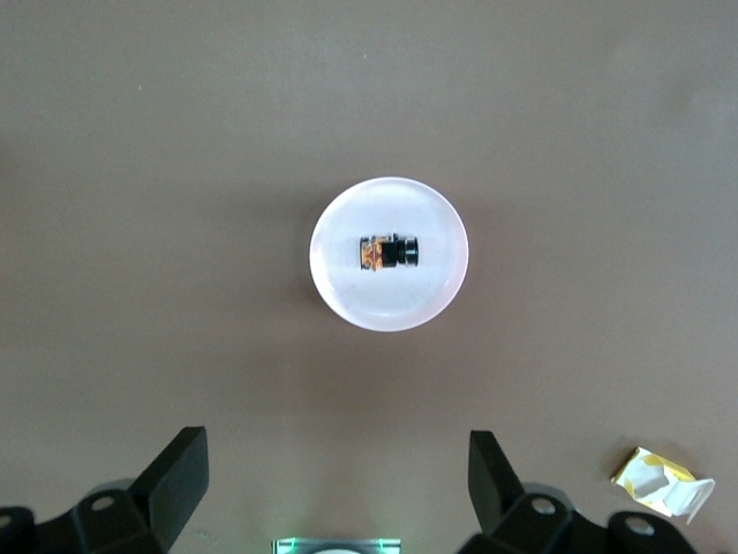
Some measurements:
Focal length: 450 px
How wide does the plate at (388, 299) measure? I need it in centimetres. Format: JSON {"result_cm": 18.5}
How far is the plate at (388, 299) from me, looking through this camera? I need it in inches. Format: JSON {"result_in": 21.8}
